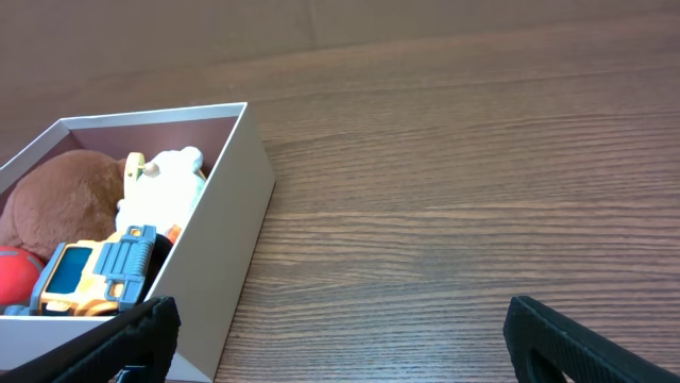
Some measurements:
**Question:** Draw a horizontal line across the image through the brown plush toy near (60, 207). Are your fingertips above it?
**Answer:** Nope.

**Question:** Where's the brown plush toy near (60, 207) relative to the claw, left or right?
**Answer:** My answer: left.

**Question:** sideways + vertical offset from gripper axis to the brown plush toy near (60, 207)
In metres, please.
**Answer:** Move the gripper 0.212 metres left and 0.049 metres down.

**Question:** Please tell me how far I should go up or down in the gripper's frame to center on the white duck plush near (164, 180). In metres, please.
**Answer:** You'd move 0.033 metres down.

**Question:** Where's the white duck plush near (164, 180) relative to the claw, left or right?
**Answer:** My answer: left.

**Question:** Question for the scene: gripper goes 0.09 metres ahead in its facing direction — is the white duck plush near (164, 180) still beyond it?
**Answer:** Yep

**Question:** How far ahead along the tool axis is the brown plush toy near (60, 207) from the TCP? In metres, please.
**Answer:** 0.157 metres ahead.

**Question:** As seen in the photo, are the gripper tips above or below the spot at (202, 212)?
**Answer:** In the photo, the gripper tips are below the spot at (202, 212).

